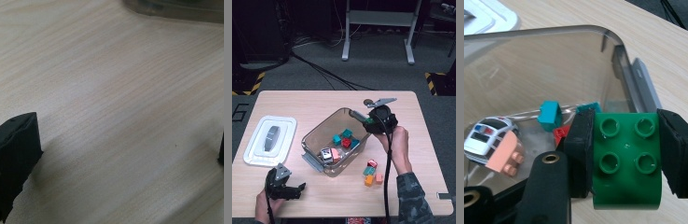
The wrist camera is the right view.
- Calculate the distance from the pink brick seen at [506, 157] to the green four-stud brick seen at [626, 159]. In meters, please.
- roughly 0.192 m
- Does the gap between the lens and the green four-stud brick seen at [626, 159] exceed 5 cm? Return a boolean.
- true
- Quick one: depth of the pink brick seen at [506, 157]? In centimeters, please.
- roughly 24.8 cm
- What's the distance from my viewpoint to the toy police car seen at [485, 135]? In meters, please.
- roughly 0.255 m
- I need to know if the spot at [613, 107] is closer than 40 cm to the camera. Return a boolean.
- true
